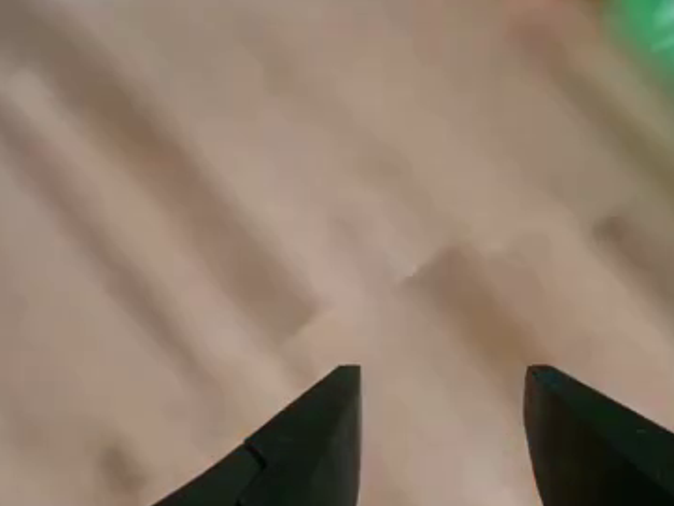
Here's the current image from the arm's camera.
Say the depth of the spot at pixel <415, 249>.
13.1 inches
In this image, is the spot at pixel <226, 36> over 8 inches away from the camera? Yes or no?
yes
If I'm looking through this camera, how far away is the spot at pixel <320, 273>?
13.4 inches
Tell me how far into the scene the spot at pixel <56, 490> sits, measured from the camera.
14.2 inches
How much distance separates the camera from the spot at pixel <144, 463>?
13.9 inches
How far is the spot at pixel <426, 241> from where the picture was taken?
13.0 inches
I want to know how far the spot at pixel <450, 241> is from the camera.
12.9 inches
